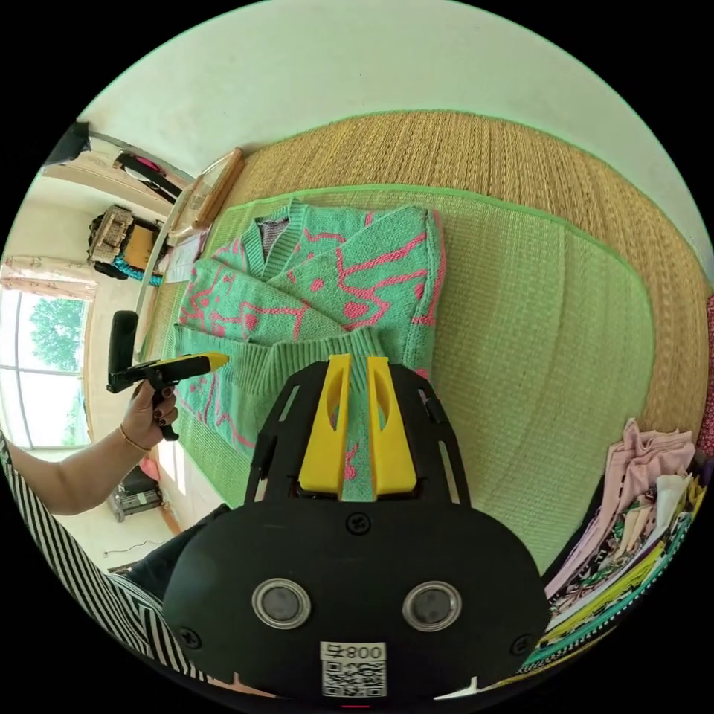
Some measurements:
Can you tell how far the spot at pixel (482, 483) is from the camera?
Approximately 230 mm.

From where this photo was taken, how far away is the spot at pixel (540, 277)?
Approximately 209 mm.

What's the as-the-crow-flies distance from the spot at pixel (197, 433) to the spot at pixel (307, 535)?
Approximately 667 mm.

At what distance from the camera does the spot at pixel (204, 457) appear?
Approximately 469 mm.

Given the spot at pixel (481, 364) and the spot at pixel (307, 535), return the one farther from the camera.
The spot at pixel (481, 364).

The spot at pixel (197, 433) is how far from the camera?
Approximately 486 mm.

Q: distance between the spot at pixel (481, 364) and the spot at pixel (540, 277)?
Approximately 156 mm.

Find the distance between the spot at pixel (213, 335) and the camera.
Approximately 411 mm.

